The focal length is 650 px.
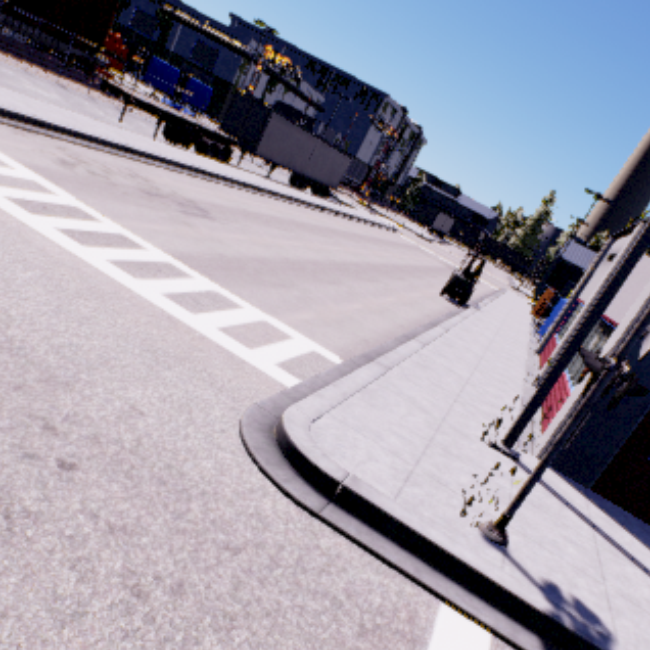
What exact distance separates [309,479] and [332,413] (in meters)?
1.66

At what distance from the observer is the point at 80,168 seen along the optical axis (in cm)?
1608

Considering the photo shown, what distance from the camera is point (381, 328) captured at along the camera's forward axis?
16.2 metres

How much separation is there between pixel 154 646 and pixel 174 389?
147 inches

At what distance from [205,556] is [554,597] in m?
3.66

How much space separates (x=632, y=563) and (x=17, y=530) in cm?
758

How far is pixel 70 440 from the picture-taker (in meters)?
5.23

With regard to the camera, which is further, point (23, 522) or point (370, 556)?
point (370, 556)

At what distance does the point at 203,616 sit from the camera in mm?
4048

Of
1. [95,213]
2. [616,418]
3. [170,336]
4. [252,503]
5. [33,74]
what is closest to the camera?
[252,503]

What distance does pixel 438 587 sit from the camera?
5.70m

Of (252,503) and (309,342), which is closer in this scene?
(252,503)

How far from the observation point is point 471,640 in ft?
17.3

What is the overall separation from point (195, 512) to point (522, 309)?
43008 mm

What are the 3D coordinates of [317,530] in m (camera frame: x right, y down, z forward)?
(-0.07, 1.89, 5.77)

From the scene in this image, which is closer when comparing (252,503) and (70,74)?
(252,503)

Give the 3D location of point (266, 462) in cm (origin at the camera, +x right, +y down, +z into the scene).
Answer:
(-58, 140, 637)

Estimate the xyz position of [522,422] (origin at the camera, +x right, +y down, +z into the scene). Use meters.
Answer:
(3.06, 1.56, 10.09)

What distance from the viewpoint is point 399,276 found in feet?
94.6

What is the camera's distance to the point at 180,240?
14229mm

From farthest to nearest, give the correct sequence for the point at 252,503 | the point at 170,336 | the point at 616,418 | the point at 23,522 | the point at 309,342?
1. the point at 309,342
2. the point at 616,418
3. the point at 170,336
4. the point at 252,503
5. the point at 23,522

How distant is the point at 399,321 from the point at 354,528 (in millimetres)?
12585

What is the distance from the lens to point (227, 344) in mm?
9390
